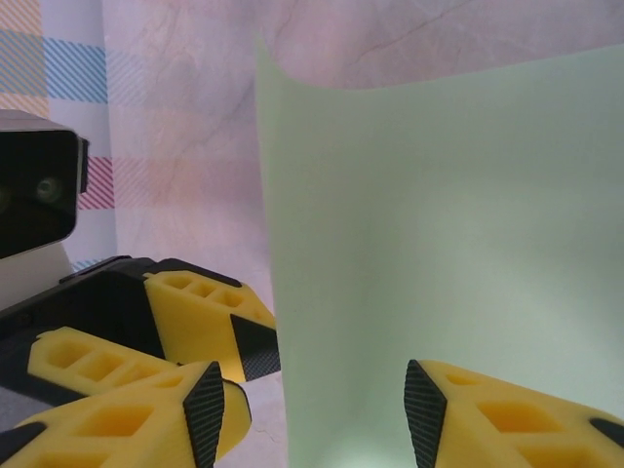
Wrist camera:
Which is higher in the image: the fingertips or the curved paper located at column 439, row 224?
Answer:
the curved paper located at column 439, row 224
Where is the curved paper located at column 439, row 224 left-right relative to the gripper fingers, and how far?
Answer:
4.6 cm right
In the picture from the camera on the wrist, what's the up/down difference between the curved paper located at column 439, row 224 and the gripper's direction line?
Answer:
1.4 cm up
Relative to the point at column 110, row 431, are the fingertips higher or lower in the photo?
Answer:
higher
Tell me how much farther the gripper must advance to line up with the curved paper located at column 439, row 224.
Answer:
6.0 cm
